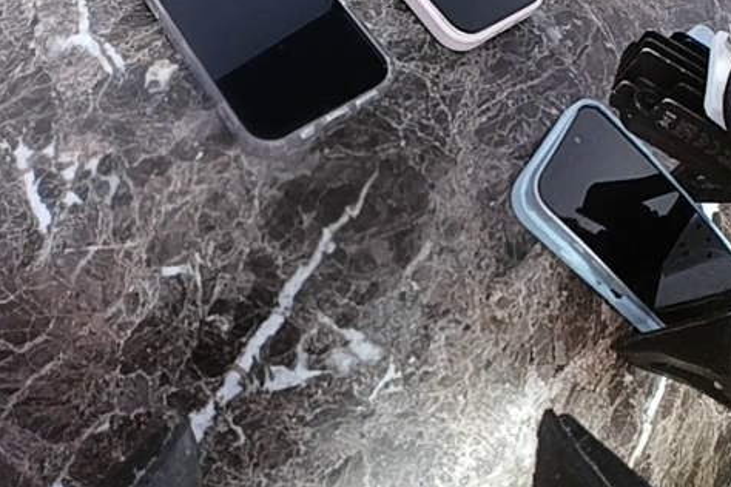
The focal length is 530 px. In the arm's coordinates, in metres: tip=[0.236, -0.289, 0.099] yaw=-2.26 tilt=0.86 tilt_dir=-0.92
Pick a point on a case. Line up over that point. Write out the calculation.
Case: at (458, 40)
Spot straight below the gripper: (304, 424)
Offset right in the picture ≈ 0.067 m
Offset up in the picture ≈ 0.162 m
Picture right, in the arm's axes = (cos(yaw), sin(yaw)) = (cos(-2.26), sin(-2.26)) = (-0.636, -0.772)
Picture up, in the arm's axes = (-sin(yaw), cos(yaw)) = (0.772, -0.636)
Move = offset right · picture right + offset up · picture up = 0.067 · (-0.636, -0.772) + 0.162 · (0.772, -0.636) = (0.082, -0.155) m
Target = tip + move = (0.236, -0.289) + (0.082, -0.155) = (0.318, -0.444) m
Distance to move = √(0.082² + (-0.155)²) = 0.175 m
Lined up to begin with (within 0.02 m)? 0.175 ≥ 0.02, so no
